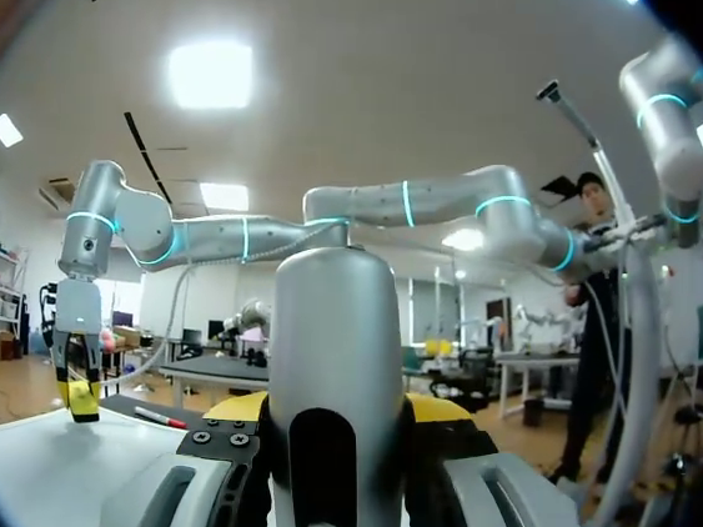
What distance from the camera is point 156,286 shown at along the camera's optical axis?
12.905 ft

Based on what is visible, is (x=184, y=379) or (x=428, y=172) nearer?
(x=184, y=379)

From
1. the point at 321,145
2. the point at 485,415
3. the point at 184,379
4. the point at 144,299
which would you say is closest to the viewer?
the point at 184,379

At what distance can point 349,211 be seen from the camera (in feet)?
1.814

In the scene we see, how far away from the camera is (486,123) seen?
72.00 inches

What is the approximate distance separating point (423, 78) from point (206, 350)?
15.519 feet

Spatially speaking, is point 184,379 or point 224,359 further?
point 224,359

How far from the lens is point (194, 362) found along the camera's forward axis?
144.1 centimetres

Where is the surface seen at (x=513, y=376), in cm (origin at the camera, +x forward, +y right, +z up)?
(353.6, 275.4, -183.2)

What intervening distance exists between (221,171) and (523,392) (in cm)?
454.8

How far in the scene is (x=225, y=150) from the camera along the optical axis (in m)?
2.213

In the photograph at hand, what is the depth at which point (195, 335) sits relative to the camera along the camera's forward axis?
12.966ft

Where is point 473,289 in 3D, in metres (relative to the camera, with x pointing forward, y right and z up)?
(5.239, 2.630, -0.514)

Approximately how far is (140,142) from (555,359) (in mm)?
4601

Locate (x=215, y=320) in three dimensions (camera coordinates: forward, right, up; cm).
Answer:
(421.1, -243.3, -98.9)

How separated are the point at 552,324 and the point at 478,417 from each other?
160.9cm

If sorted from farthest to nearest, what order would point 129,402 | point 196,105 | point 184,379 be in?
1. point 196,105
2. point 184,379
3. point 129,402

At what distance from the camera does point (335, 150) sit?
7.765 feet

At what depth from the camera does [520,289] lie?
4.861 meters

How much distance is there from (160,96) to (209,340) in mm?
3902

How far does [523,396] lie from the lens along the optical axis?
2580mm

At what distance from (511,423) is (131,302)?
6229mm

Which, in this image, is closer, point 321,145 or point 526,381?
point 321,145
